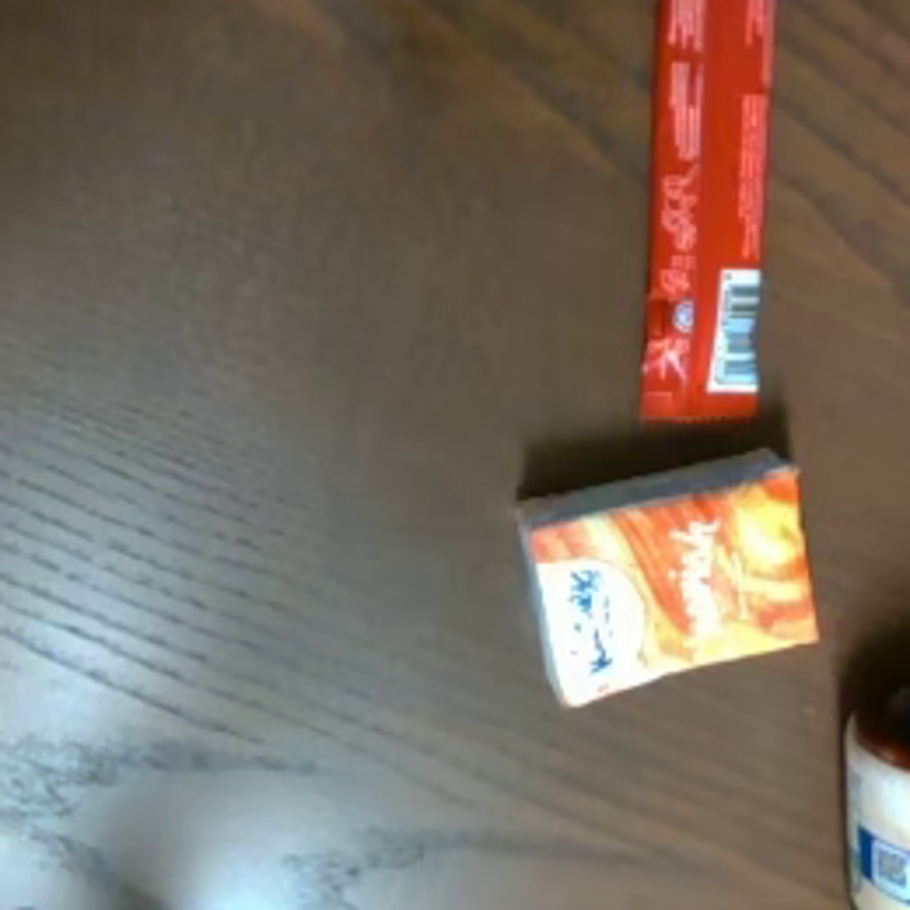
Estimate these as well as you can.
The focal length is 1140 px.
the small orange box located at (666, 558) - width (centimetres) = 7.0
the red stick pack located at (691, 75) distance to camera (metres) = 0.284
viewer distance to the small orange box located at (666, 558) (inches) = 11.5
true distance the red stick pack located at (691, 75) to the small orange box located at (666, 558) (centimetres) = 12.1
